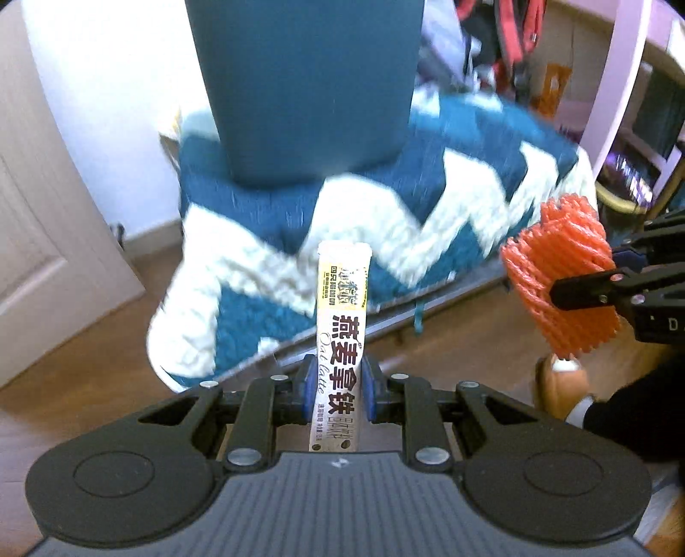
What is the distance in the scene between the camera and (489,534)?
35mm

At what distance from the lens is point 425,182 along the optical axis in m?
0.312

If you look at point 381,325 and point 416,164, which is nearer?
point 416,164

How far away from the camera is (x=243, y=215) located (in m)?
0.279

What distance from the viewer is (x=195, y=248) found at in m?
0.262

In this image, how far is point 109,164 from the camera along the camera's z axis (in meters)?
0.562

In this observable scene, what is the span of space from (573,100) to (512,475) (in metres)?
1.562

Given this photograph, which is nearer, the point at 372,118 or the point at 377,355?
the point at 372,118

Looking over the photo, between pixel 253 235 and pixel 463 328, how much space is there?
0.520m

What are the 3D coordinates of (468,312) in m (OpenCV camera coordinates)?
(0.286, 0.059, 0.665)

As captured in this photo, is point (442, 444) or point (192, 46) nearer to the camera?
point (442, 444)

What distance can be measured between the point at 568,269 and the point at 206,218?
0.288m

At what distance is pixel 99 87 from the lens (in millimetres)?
422

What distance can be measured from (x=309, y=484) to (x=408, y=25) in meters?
0.309

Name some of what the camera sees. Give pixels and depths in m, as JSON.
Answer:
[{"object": "wood floor", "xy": [107, 342], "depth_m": 0.628}, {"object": "plain teal backrest", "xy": [304, 86], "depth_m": 0.221}, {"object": "slim oat latte sachet", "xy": [340, 342], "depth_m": 0.132}, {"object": "teal-and-white zigzag blanket", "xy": [385, 223], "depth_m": 0.314}]

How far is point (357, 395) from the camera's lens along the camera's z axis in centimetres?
13.2

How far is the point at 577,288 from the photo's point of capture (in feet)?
0.428

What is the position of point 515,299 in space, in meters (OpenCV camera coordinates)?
(0.419, 0.034, 0.677)
